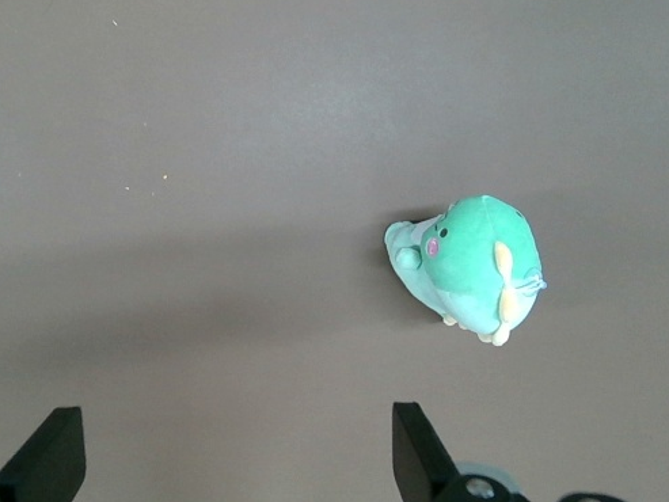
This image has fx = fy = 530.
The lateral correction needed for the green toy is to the right.
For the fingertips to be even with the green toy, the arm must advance 11 inches.
